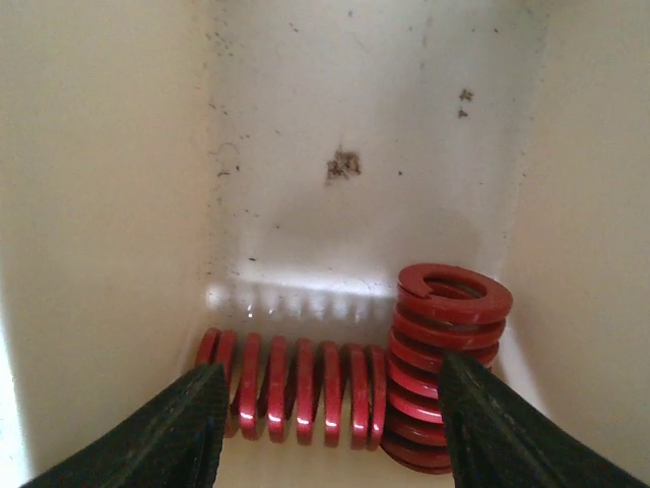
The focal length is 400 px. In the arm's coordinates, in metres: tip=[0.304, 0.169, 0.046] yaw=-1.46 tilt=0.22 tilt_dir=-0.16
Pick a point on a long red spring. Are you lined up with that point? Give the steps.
Long red spring: pixel (295, 391)
Spot straight below the gripper: (321, 320)
Offset right in the picture ≈ -0.009 m
Offset up in the picture ≈ -0.014 m
Picture right, in the arm's axes = (cos(yaw), sin(yaw)) = (cos(-1.46), sin(-1.46)) = (0.111, -0.994)
Picture up, in the arm's axes = (-sin(yaw), cos(yaw)) = (0.994, 0.111)
Move = offset right · picture right + offset up · picture up = -0.009 · (0.111, -0.994) + (-0.014) · (0.994, 0.111) = (-0.015, 0.007) m
Target = tip + move = (0.304, 0.169) + (-0.015, 0.007) = (0.289, 0.176) m
Distance to move = √((-0.015)² + 0.007²) = 0.017 m
Lined up (within 0.02 m)? 0.017 < 0.02, so yes
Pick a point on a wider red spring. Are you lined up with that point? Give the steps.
Wider red spring: pixel (418, 356)
Spot straight below the gripper: (321, 320)
Offset right in the picture ≈ 0.025 m
Offset up in the picture ≈ -0.001 m
Picture right, in the arm's axes = (cos(yaw), sin(yaw)) = (cos(-1.46), sin(-1.46)) = (0.111, -0.994)
Picture up, in the arm's axes = (-sin(yaw), cos(yaw)) = (0.994, 0.111)
Move = offset right · picture right + offset up · picture up = 0.025 · (0.111, -0.994) + (-0.001) · (0.994, 0.111) = (0.002, -0.025) m
Target = tip + move = (0.304, 0.169) + (0.002, -0.025) = (0.306, 0.144) m
Distance to move = √(0.002² + (-0.025)²) = 0.025 m
Lined up (within 0.02 m)? 0.025 ≥ 0.02, so no
